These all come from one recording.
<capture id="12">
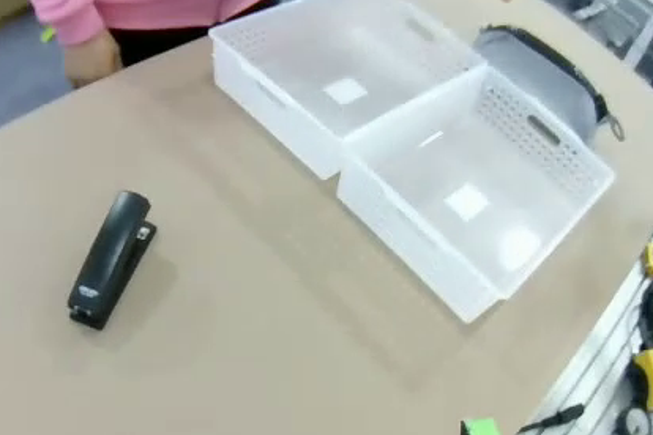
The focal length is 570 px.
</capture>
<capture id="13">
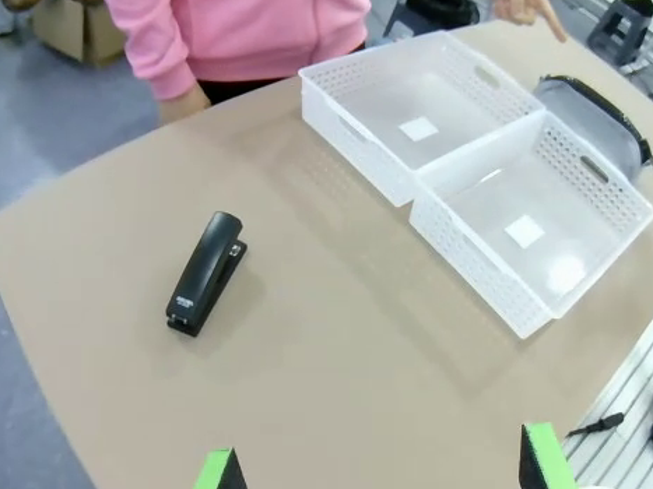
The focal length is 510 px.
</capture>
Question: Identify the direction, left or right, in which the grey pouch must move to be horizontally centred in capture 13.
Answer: left

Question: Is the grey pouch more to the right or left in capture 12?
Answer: right

